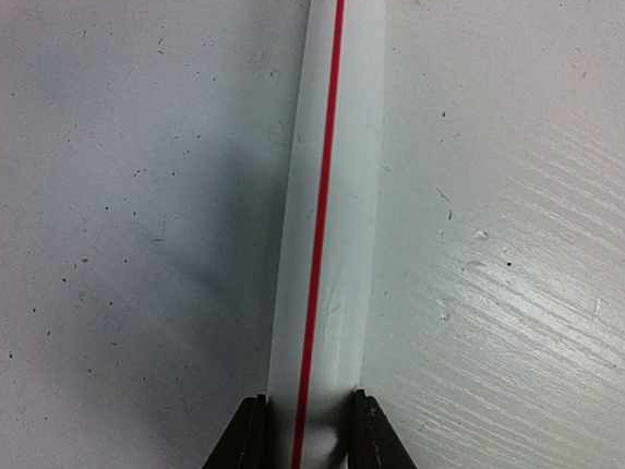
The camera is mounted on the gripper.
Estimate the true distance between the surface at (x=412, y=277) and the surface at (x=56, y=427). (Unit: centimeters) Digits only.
18.1

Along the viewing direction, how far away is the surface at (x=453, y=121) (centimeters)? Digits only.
11.2

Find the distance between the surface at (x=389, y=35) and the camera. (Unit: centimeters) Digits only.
11.9

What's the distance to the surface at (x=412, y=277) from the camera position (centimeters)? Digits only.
11.0

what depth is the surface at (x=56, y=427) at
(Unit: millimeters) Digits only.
138

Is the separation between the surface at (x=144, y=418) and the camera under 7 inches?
Yes

